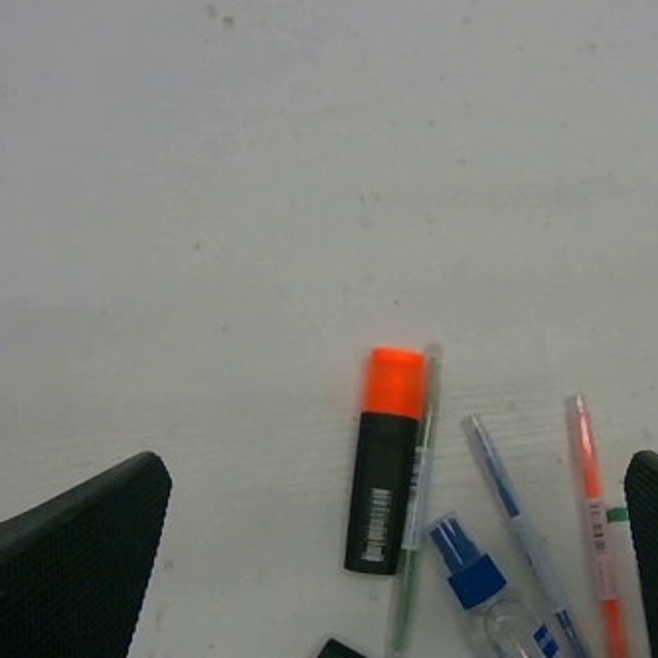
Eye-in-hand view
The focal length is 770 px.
Prompt: Which direction, left or right, aligns the end effector with the blue pen at [481, 441]?
Response: right

Prompt: Distance of the orange pen at [577, 411] from the gripper fingertips (millimeters)? Roughly is fine.
Response: approx. 252 mm

Prompt: How far is the fingertip position from the green pen at [410, 550] (millimeters)? Roughly is fine.
Response: approx. 210 mm

Prompt: Looking down the gripper's axis, how far ahead of the tips is the blue pen at [481, 441] (millimeters)? Roughly is fine.
Response: approx. 146 mm

